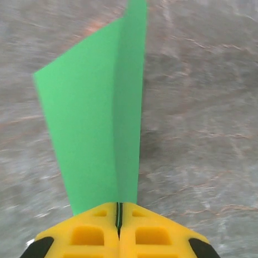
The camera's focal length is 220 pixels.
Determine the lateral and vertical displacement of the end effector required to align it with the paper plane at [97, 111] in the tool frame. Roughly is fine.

Left 20 millimeters, up 8 millimeters

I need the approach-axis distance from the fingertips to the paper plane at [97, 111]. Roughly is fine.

102 millimeters

